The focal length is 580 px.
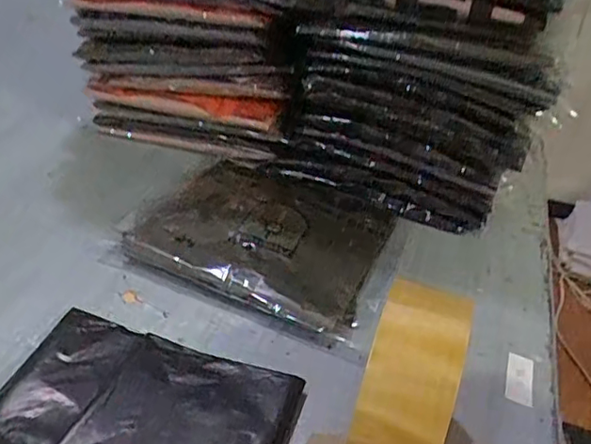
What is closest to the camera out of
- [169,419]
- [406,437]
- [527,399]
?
[406,437]

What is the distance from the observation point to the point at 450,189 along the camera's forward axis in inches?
24.03

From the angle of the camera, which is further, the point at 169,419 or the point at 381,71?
the point at 381,71

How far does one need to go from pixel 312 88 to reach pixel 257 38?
79 millimetres

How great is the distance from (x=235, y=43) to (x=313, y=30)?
93 millimetres

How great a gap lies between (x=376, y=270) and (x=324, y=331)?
0.107 metres

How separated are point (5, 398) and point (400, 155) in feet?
1.396

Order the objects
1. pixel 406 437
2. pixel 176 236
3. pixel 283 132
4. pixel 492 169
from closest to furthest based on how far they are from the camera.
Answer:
pixel 406 437
pixel 176 236
pixel 492 169
pixel 283 132

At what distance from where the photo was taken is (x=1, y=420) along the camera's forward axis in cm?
36.6

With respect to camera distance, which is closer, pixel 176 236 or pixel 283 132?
pixel 176 236

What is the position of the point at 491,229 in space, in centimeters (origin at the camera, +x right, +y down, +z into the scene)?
(20.9, 0.8, 61.3)

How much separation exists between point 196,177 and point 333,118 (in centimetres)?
16.5

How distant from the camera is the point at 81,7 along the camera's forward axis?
647mm

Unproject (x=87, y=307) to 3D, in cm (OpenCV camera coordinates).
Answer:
(-17.7, 7.2, 49.0)

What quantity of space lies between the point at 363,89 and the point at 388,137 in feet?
0.196

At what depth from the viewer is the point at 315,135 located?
64.6 cm

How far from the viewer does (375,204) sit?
0.625 m

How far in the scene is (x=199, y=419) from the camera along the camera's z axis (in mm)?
388

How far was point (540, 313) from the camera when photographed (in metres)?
0.526

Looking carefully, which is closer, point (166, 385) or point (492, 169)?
point (166, 385)

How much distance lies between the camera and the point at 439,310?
0.335 meters

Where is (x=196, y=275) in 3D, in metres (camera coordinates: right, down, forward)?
(-0.087, 0.047, 0.507)

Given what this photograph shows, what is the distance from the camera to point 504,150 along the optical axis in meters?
0.572
